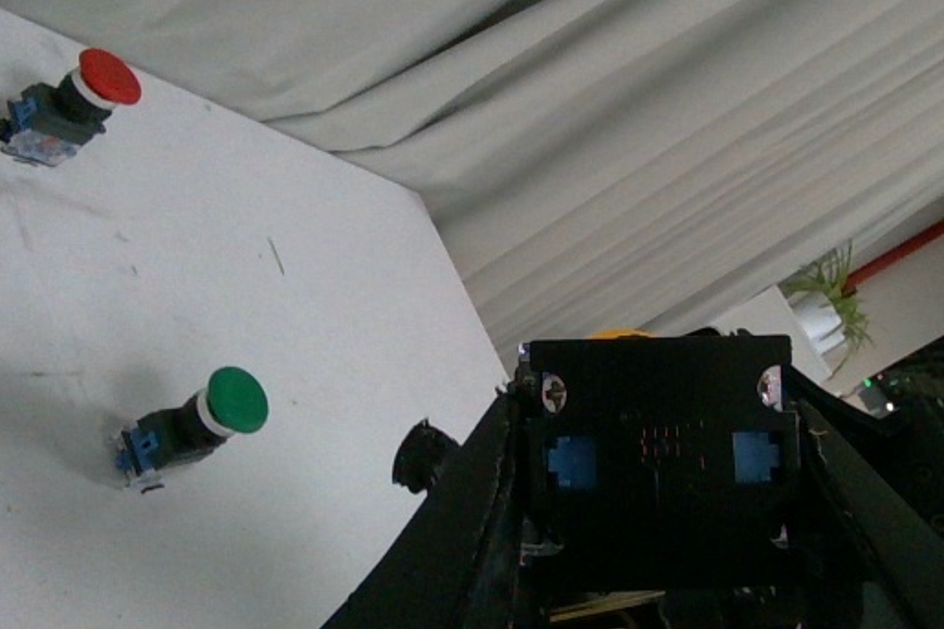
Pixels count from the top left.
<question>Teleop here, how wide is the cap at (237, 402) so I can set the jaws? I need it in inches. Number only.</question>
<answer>1.2</answer>
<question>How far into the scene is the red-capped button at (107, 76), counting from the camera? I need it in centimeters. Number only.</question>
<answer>42.5</answer>
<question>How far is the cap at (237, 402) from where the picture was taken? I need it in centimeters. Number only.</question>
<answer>37.7</answer>
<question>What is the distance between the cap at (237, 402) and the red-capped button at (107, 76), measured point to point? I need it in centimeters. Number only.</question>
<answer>21.2</answer>
